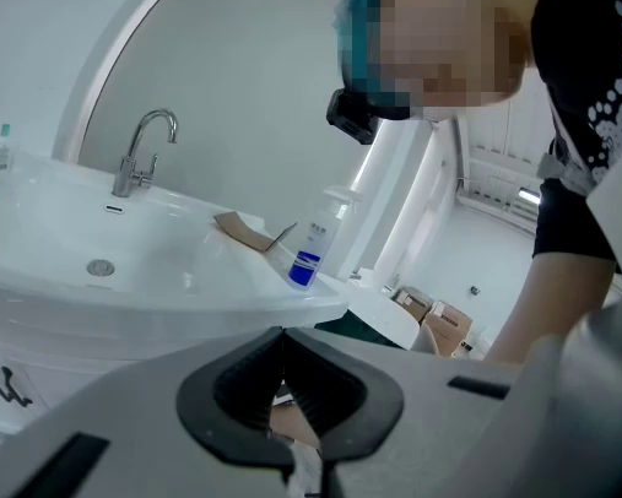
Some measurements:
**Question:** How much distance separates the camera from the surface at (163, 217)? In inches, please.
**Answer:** 15.7 in

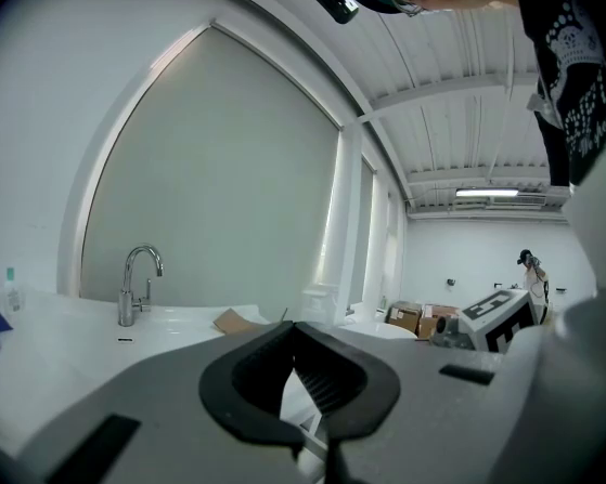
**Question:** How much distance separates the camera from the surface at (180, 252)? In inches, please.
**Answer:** 24.4 in

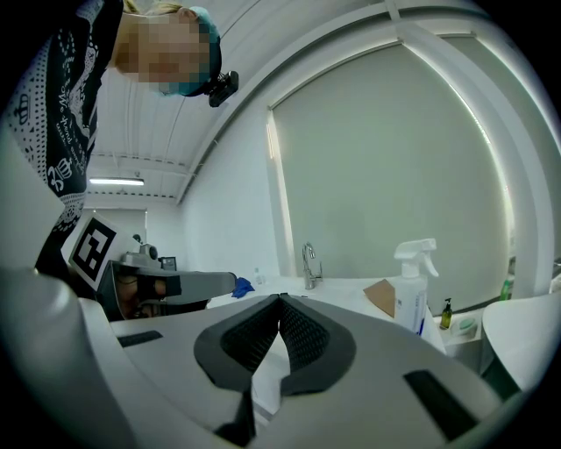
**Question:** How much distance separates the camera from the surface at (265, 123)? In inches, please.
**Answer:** 42.5 in

